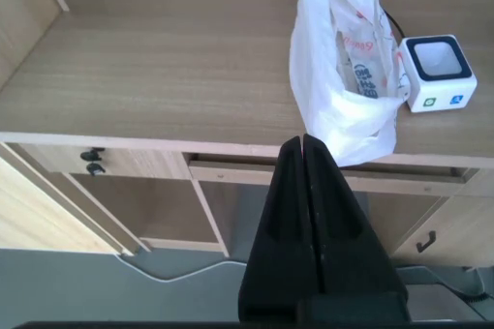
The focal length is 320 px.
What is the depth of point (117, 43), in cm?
60.2
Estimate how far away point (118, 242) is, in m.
0.942
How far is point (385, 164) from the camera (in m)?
0.555
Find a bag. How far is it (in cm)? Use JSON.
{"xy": [342, 121], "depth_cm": 37.5}
